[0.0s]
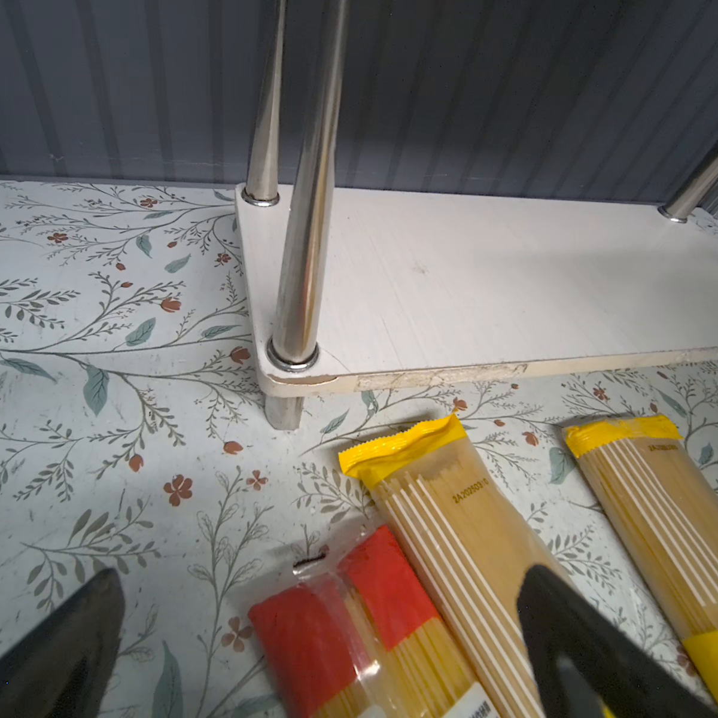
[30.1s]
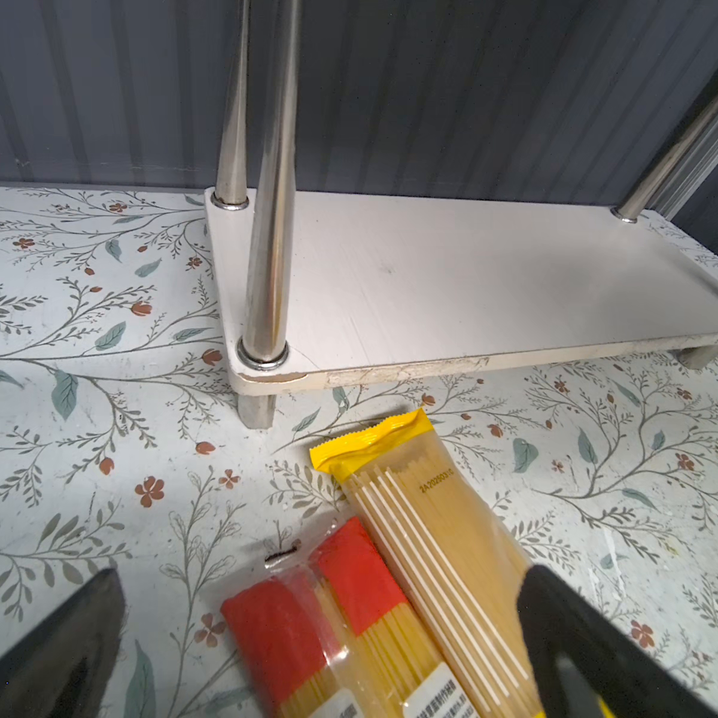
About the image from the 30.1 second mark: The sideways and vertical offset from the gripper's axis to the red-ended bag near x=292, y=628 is 0.4 inches to the left and 3.7 inches down.
